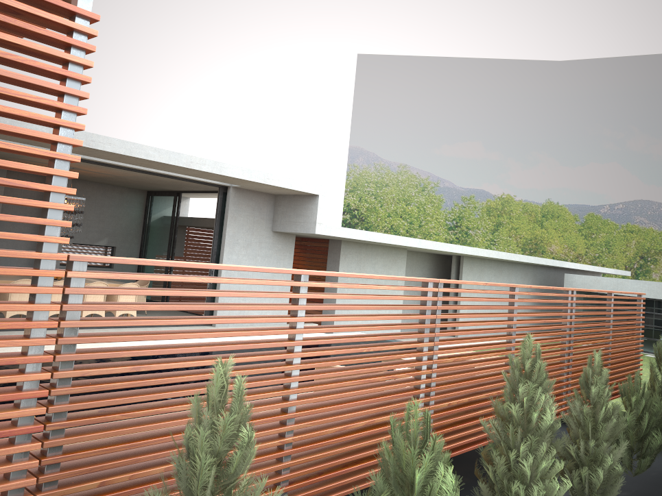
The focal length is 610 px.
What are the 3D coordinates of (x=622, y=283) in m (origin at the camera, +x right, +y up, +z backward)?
(11.65, -1.42, -24.51)

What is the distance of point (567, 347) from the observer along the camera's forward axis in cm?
860

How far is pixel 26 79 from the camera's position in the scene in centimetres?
290

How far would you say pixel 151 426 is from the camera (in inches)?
141

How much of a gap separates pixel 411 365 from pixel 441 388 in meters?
0.61

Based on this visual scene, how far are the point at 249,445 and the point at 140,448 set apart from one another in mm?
1013

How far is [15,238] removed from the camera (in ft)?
9.62

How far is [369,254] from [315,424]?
13696 millimetres

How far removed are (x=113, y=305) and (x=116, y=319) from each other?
0.11 meters

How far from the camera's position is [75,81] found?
3117mm

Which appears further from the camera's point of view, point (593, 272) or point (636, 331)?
point (593, 272)

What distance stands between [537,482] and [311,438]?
2.25m

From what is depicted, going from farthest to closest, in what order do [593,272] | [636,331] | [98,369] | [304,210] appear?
[593,272], [304,210], [636,331], [98,369]

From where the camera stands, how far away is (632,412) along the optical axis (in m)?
8.18

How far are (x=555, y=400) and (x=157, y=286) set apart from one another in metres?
11.9

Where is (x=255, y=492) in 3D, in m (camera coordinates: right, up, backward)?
(-0.36, -1.17, -3.01)

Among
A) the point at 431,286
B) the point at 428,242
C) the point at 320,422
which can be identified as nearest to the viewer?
the point at 320,422

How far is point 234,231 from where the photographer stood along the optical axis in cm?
1432

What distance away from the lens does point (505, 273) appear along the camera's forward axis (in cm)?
2522

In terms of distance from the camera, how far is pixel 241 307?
4.04 m

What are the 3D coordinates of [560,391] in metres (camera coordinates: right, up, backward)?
(3.09, -1.92, -8.37)

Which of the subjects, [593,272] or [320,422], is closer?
[320,422]

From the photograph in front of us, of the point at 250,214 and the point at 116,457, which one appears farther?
the point at 250,214
